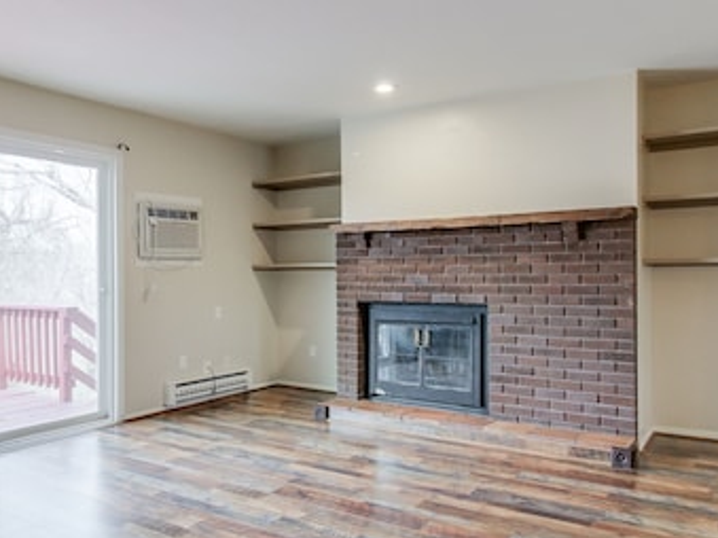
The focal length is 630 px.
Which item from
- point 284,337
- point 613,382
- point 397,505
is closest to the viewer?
point 397,505

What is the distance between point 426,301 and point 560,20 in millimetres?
2178

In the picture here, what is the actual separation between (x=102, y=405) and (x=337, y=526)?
8.83ft

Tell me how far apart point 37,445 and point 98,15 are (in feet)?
9.32

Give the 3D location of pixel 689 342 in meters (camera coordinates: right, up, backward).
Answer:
(2.32, -0.52, -4.72)

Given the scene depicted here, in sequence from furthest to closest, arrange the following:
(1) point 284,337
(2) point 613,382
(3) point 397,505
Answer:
1. (1) point 284,337
2. (2) point 613,382
3. (3) point 397,505

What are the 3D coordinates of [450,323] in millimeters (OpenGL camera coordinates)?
(662, -408, -4815)

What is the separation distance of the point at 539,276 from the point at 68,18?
3293 mm

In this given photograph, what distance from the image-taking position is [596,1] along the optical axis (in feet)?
10.6

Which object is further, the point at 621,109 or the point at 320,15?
the point at 621,109

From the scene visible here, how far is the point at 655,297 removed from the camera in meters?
4.81

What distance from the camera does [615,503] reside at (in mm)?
3334

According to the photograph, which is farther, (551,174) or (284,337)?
(284,337)

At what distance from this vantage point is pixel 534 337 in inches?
176

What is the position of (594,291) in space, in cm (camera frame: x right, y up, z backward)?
(151, -15, -430)

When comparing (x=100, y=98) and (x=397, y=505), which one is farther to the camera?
(x=100, y=98)

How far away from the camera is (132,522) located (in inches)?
114

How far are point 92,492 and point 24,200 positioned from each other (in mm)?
2179

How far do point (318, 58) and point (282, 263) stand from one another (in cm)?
292

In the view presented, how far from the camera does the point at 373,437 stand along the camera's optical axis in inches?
181

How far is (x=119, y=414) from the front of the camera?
482 cm

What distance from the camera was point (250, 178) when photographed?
628 centimetres

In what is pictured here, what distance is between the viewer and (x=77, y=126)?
4587 mm
